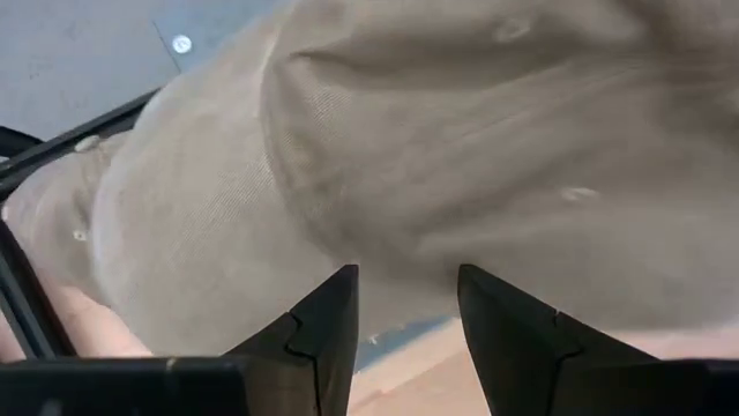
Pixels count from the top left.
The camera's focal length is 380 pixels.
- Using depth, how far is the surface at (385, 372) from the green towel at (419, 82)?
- no green towel visible
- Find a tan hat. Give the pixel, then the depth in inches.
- (463, 150), 4.8 inches
